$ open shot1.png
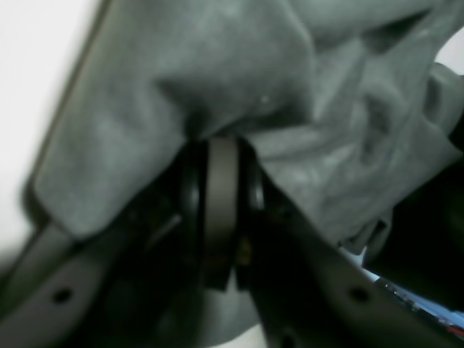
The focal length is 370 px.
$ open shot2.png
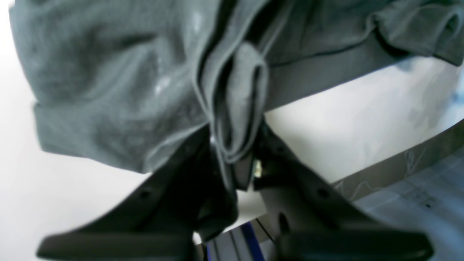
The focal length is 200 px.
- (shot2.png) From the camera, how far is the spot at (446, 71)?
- roughly 21.3 cm
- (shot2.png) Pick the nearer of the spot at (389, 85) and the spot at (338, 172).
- the spot at (389, 85)
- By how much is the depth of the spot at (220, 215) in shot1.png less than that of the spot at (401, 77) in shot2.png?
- 11.1 cm
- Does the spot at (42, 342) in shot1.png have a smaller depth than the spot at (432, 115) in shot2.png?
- yes
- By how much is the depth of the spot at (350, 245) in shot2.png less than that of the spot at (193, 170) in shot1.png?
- 5.4 cm
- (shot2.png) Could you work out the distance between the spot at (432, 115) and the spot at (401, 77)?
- roughly 7.7 cm
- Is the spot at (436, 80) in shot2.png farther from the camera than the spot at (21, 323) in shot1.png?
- yes
